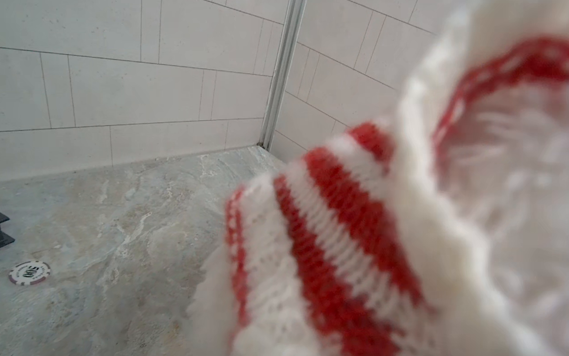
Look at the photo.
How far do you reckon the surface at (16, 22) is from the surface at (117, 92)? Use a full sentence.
The surface at (16, 22) and the surface at (117, 92) are 16.6 centimeters apart.
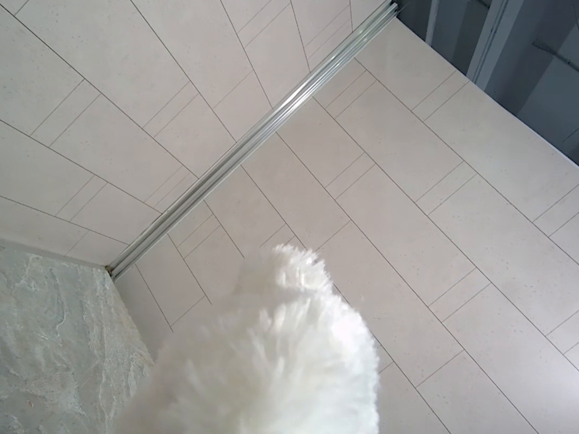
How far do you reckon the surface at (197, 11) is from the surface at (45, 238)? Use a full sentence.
The surface at (197, 11) and the surface at (45, 238) are 52.9 centimeters apart.
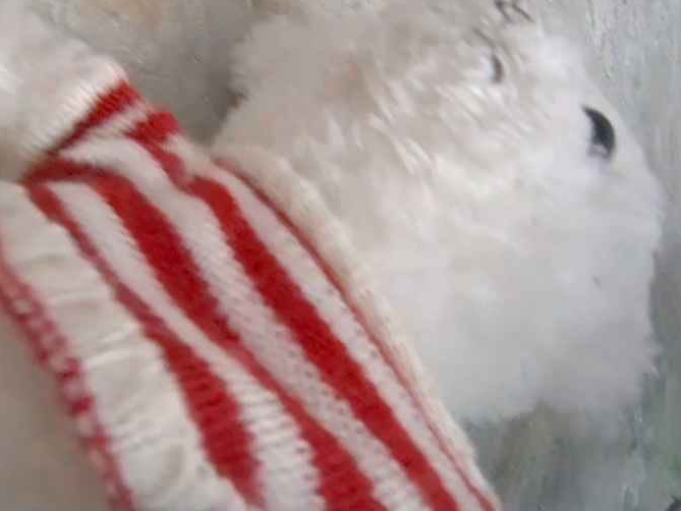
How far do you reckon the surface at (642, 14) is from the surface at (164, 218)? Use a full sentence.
The surface at (642, 14) and the surface at (164, 218) are 46.9 centimeters apart.
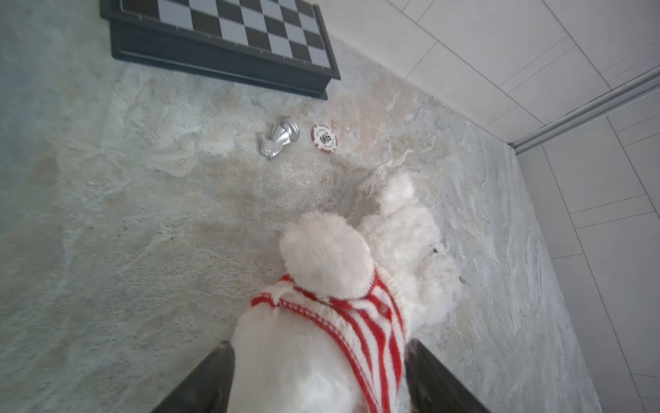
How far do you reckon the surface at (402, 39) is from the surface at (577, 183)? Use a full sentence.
The surface at (402, 39) and the surface at (577, 183) are 57.7 centimeters apart.
